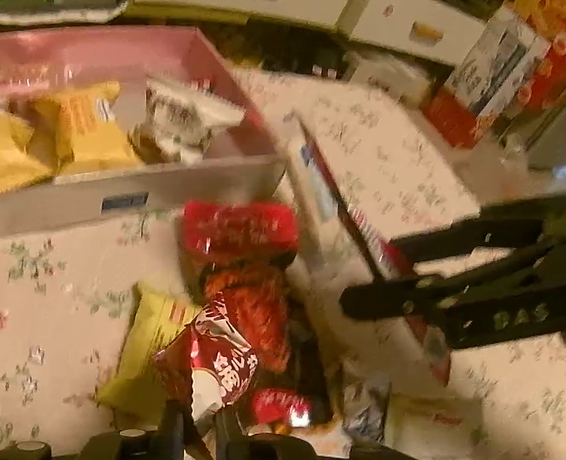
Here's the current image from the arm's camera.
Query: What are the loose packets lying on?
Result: They're on a table covered with a pale cloth.
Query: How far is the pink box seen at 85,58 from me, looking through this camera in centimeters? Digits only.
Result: 39.3
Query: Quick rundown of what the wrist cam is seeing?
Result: Several wrapped snack packets in red, yellow and white lie on a table, with a pink box holding more packets at the upper left. A black gripper arm reaches in from the right next to a thin packet standing on edge, and more dark gripper parts show along the bottom edge, where a red and white wrapper is. There are drawers and some red and white packaging in the background.
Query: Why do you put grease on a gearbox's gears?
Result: Grease cuts friction and wear between the gear teeth.
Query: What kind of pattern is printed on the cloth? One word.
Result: Floral
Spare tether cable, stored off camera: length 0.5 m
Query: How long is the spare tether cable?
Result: 0.5 m
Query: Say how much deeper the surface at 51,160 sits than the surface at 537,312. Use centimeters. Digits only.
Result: 15.9
